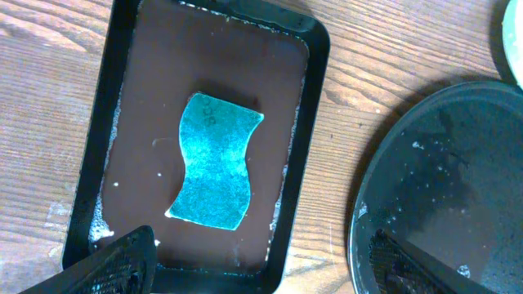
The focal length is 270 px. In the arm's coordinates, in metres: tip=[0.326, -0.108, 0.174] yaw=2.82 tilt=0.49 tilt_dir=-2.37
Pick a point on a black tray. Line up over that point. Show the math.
Black tray: at (270, 163)
Going straight down, the gripper lands at: (220, 177)
Offset right in the image ≈ 0.052 m
Offset up in the image ≈ 0.012 m
Image right, in the arm's axes = (cos(yaw), sin(yaw)) = (cos(2.82), sin(2.82)) = (-0.949, 0.316)
Image up, in the arm's axes = (-sin(yaw), cos(yaw)) = (-0.316, -0.949)
Move = offset right × image right + offset up × image up = 0.052 × (-0.949, 0.316) + 0.012 × (-0.316, -0.949) = (-0.053, 0.005) m
Goal = tip + move = (0.326, -0.108) + (-0.053, 0.005) = (0.273, -0.103) m
Length of the move = √((-0.053)² + 0.005²) = 0.053 m
Already lined up (within 0.02 m)? 0.053 ≥ 0.02, so no
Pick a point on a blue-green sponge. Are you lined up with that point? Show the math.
Blue-green sponge: at (216, 158)
Going straight down, the gripper lands at: (220, 177)
Offset right in the image ≈ -0.004 m
Offset up in the image ≈ 0.019 m
Image right, in the arm's axes = (cos(yaw), sin(yaw)) = (cos(2.82), sin(2.82)) = (-0.949, 0.316)
Image up, in the arm's axes = (-sin(yaw), cos(yaw)) = (-0.316, -0.949)
Move = offset right × image right + offset up × image up = -0.004 × (-0.949, 0.316) + 0.019 × (-0.316, -0.949) = (-0.002, -0.019) m
Goal = tip + move = (0.326, -0.108) + (-0.002, -0.019) = (0.324, -0.127) m
Length of the move = √((-0.002)² + (-0.019)²) = 0.019 m
Lined up (within 0.02 m)? 0.019 < 0.02, so yes
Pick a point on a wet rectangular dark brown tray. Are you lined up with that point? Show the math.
Wet rectangular dark brown tray: at (127, 98)
Going straight down, the gripper lands at: (220, 177)
Offset right in the image ≈ -0.087 m
Offset up in the image ≈ 0.074 m
Image right, in the arm's axes = (cos(yaw), sin(yaw)) = (cos(2.82), sin(2.82)) = (-0.949, 0.316)
Image up, in the arm's axes = (-sin(yaw), cos(yaw)) = (-0.316, -0.949)
Move = offset right × image right + offset up × image up = -0.087 × (-0.949, 0.316) + 0.074 × (-0.316, -0.949) = (0.059, -0.098) m
Goal = tip + move = (0.326, -0.108) + (0.059, -0.098) = (0.385, -0.206) m
Length of the move = √(0.059² + (-0.098)²) = 0.114 m
Lined up (within 0.02 m)? 0.114 ≥ 0.02, so no
